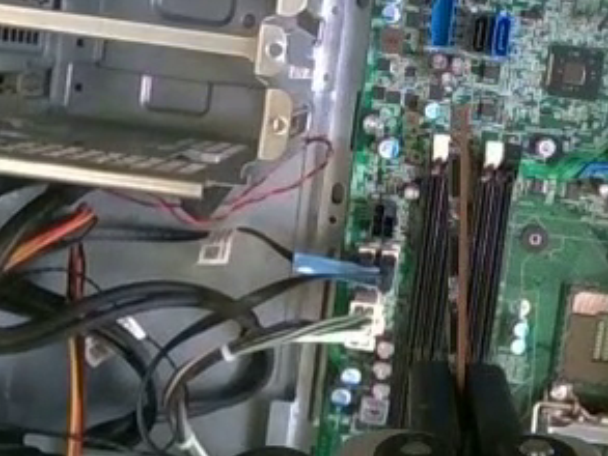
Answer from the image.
the spot at pixel [44, 237] camera range (m):
0.313
distance from camera to the spot at pixel [528, 357] (m):
0.349
depth margin the spot at pixel [308, 293] over the spot at pixel [262, 46] (m):
0.164
